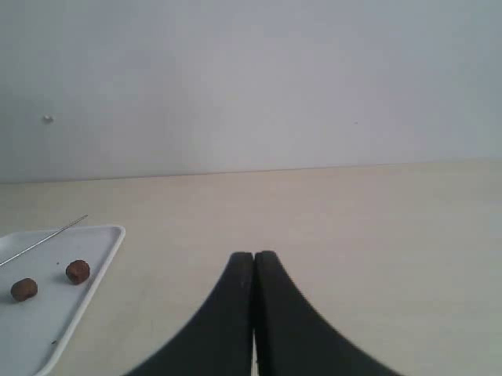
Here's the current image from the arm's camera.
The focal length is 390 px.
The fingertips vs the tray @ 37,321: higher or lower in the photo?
Higher.
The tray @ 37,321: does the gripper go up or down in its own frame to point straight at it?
Down.
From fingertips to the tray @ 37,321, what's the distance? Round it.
37 centimeters.
